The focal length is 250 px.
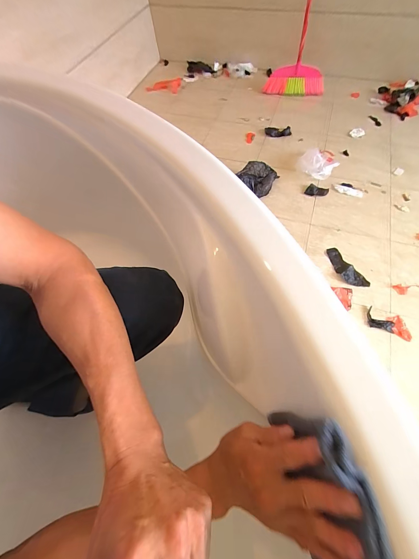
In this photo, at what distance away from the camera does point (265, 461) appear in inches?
9.52

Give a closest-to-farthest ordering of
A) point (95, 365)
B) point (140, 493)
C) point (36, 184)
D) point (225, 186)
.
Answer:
1. point (140, 493)
2. point (95, 365)
3. point (225, 186)
4. point (36, 184)

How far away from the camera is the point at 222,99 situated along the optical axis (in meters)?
1.424

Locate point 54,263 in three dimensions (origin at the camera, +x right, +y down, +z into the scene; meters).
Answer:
(-0.175, -0.018, 0.291)

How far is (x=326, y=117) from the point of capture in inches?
52.60

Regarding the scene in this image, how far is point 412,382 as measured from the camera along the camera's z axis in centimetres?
67.9

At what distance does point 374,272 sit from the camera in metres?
0.846

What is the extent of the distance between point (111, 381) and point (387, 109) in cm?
171.6

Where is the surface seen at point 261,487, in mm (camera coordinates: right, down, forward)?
(50, 201, 239)

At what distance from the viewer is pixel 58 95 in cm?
48.8

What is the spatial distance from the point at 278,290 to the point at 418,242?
0.946 meters

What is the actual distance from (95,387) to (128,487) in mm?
94

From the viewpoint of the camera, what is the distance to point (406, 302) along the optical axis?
30.90 inches

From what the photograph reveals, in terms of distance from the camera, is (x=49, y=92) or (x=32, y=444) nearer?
(x=49, y=92)

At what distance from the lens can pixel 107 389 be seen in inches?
10.14

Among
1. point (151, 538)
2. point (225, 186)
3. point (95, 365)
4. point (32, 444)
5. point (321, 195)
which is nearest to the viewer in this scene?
point (151, 538)

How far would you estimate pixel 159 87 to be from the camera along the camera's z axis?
4.937ft

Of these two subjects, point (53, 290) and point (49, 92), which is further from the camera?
point (49, 92)

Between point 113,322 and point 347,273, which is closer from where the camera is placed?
point 113,322

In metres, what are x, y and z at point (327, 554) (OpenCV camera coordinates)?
(0.100, 0.232, 0.207)

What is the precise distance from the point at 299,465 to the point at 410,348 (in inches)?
28.76

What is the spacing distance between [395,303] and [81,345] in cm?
91.0

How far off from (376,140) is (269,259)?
51.43 inches
